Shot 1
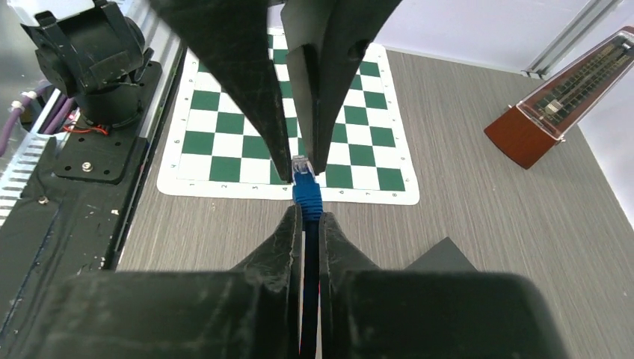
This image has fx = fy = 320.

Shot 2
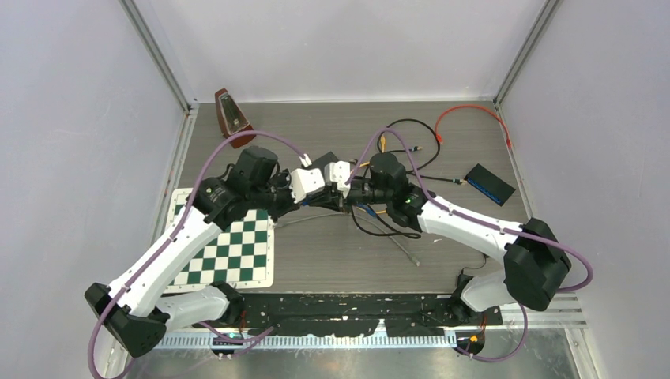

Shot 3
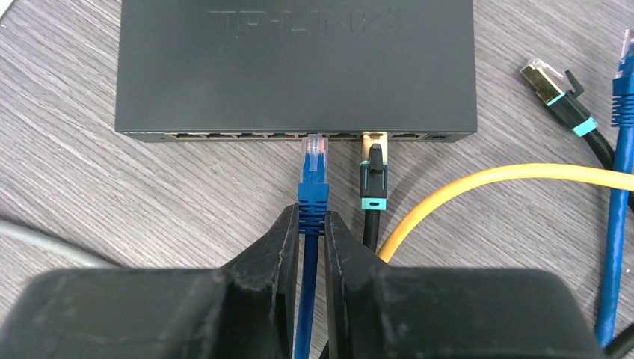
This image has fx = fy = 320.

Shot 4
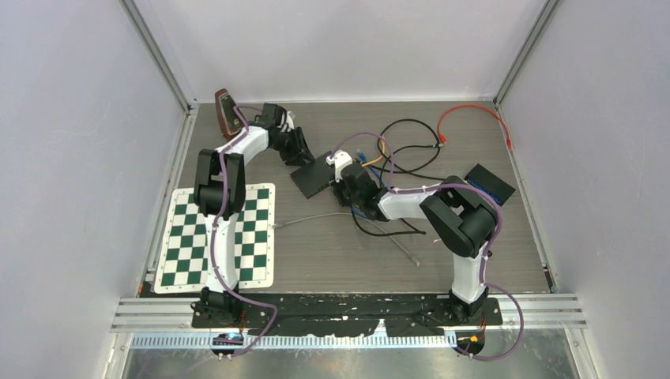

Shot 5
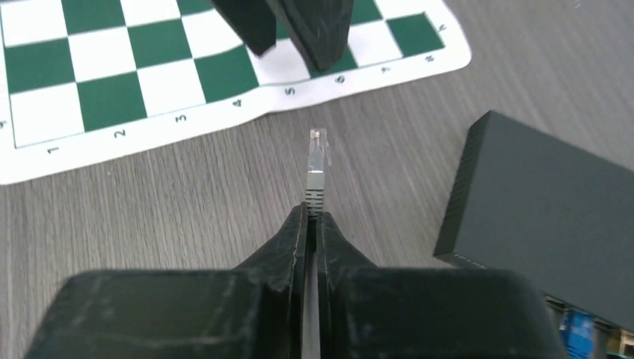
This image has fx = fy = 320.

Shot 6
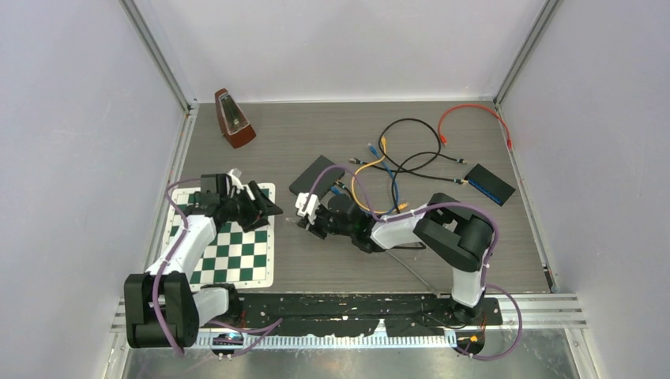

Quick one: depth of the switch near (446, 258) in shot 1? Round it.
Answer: About 38 cm from the camera.
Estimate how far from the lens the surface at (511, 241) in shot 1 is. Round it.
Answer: The depth is 44 cm.
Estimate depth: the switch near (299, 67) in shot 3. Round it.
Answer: I'd estimate 14 cm.
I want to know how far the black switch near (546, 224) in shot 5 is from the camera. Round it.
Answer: I'd estimate 19 cm.
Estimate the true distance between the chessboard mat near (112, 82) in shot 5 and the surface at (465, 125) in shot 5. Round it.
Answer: Around 24 cm, point to point.
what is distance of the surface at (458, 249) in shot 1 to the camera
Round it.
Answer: Depth: 39 cm.
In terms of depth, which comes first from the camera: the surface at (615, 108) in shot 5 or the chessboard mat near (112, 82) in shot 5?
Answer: The chessboard mat near (112, 82) in shot 5, I think.
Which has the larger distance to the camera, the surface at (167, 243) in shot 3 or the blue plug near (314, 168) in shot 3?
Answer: The farther one is the surface at (167, 243) in shot 3.
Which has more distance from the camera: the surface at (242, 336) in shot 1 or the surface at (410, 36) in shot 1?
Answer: I think the surface at (410, 36) in shot 1.
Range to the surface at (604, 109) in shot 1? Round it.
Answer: It's 57 cm away.
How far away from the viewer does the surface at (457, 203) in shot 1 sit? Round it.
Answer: It's roughly 45 cm from the lens.
